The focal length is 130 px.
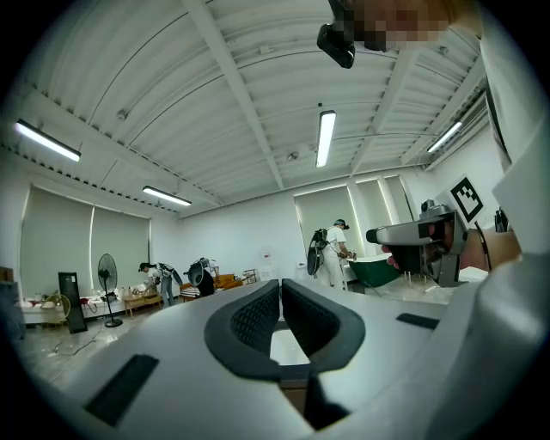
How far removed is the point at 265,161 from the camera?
2408 mm

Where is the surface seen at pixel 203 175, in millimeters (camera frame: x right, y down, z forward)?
(-1509, -890, 2411)

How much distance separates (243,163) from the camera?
2291mm

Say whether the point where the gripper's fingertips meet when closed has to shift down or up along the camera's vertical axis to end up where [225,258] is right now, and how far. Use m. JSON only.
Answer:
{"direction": "down", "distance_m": 1.089}

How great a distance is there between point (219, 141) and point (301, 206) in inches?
97.15

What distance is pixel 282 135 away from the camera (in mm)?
1803

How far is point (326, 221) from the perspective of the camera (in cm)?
327.6

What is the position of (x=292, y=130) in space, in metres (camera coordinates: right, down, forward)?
(0.251, -1.339, 1.729)

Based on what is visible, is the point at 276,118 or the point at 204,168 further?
the point at 204,168

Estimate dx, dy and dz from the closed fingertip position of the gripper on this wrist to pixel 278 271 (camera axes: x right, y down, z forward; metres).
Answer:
(0.065, 1.316, 3.054)

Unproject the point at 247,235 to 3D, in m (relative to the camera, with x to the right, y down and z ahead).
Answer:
(-0.796, 0.456, 3.497)

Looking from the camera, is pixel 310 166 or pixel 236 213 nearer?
pixel 310 166

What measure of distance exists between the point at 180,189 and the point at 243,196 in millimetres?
1630

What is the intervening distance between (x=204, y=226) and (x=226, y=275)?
5.537ft

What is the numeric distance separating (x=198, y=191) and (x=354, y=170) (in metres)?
3.86

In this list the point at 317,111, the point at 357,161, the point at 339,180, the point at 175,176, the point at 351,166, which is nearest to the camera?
the point at 317,111

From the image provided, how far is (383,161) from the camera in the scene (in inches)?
110.33

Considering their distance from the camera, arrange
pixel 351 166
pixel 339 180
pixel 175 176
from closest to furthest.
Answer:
pixel 175 176
pixel 351 166
pixel 339 180

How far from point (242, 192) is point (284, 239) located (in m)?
1.73

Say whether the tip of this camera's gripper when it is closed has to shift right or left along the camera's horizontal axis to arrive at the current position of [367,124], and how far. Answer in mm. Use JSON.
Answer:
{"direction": "right", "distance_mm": 1534}

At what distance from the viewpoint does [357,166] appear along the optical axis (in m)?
2.67

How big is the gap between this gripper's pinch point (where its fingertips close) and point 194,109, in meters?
1.91

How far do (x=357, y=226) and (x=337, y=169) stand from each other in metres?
1.60

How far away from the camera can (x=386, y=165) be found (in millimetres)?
2796

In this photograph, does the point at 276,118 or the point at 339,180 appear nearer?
the point at 276,118

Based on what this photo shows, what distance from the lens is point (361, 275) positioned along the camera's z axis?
7.840 ft

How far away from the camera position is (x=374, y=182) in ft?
10.38
